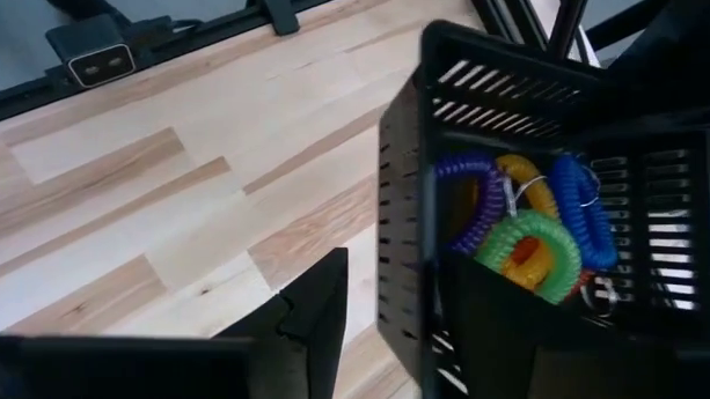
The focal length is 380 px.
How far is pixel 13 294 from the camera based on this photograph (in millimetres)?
288

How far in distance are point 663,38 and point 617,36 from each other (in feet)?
4.534

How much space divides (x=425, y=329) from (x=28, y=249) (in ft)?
1.099

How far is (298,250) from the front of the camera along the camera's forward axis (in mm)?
373

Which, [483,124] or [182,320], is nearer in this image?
[483,124]

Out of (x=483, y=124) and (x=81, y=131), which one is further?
(x=81, y=131)

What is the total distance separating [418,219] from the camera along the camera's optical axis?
0.108 meters

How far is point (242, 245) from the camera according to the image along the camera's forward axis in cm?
35.4

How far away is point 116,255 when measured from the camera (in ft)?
1.035

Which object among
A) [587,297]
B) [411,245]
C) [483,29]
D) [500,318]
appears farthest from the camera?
[483,29]

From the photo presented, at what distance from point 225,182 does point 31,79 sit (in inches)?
6.65

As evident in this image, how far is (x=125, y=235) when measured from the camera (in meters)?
0.319

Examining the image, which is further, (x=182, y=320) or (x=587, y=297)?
(x=182, y=320)

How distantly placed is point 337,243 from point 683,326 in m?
0.278

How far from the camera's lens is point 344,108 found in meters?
0.408

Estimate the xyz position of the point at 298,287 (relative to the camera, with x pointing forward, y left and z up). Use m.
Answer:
(0.078, 0.012, -0.018)

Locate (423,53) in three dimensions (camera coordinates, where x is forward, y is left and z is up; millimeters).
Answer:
(113, -21, 44)

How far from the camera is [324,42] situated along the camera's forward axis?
40.8 centimetres

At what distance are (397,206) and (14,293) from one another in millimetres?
326

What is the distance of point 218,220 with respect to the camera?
34.8cm

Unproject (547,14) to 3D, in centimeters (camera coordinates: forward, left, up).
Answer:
(52.8, -27.3, 26.3)

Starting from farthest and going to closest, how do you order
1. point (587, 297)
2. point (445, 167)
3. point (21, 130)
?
point (21, 130) → point (587, 297) → point (445, 167)

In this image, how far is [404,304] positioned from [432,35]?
81mm
